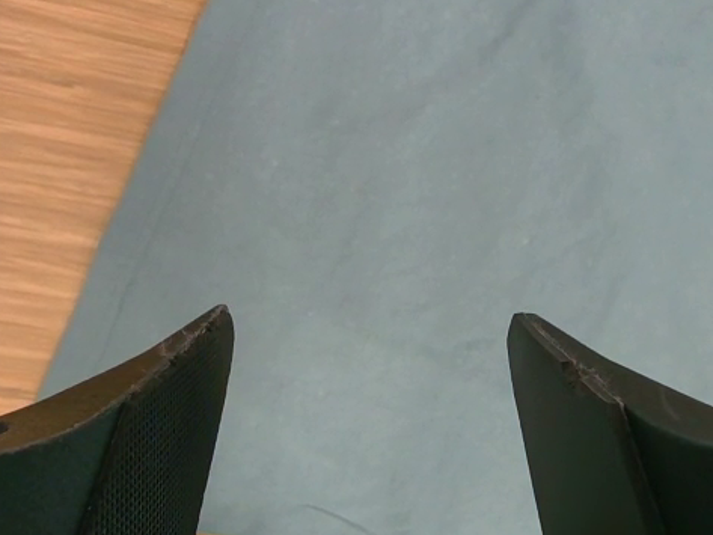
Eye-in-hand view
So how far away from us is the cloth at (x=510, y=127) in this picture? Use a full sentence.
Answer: From where the picture was taken, the cloth at (x=510, y=127) is about 13.1 inches away.
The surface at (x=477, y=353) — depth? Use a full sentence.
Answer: Along the camera's viewing axis, the surface at (x=477, y=353) is 13.6 inches out.
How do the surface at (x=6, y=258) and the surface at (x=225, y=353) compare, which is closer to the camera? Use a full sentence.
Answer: Of the two, the surface at (x=6, y=258) and the surface at (x=225, y=353), the one nearest the camera is the surface at (x=225, y=353).
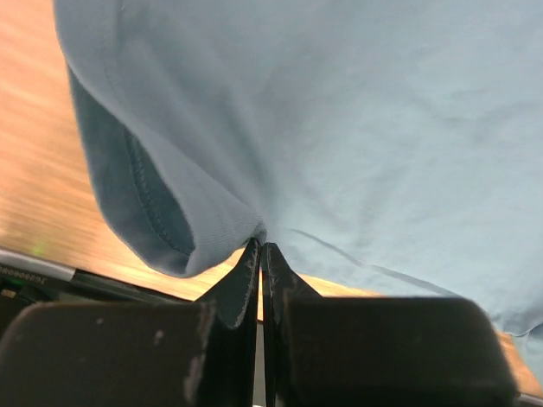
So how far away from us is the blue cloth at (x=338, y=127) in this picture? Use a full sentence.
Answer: From where the picture was taken, the blue cloth at (x=338, y=127) is about 7.9 inches away.
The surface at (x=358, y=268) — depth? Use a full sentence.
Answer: Along the camera's viewing axis, the surface at (x=358, y=268) is 10.3 inches out.
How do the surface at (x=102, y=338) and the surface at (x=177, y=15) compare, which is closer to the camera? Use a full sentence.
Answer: Of the two, the surface at (x=102, y=338) and the surface at (x=177, y=15), the one nearest the camera is the surface at (x=102, y=338).
